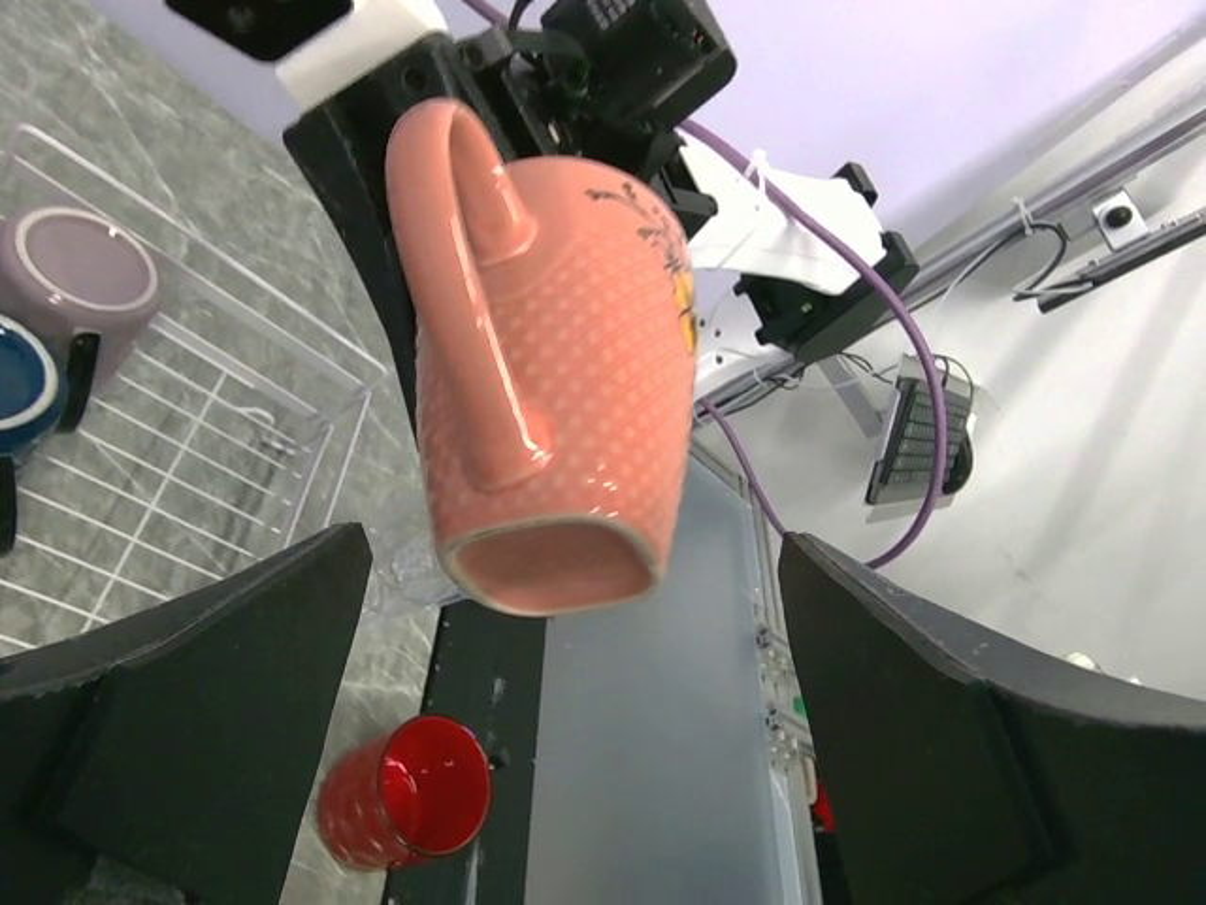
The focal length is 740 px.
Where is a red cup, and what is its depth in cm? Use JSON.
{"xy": [404, 800], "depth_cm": 53.6}
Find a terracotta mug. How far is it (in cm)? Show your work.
Location: (547, 264)
Edge pixels: (530, 160), (586, 607)
Size in the image = sqrt((586 - 530)^2 + (607 - 160)^2) = 450 px
Physical size: about 11.5 cm
Distance = focal length * physical size / size in the image = 740 * 11.5 / 450 = 18.9 cm
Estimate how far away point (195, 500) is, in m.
0.53
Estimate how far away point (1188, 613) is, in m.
1.56
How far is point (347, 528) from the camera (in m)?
0.14
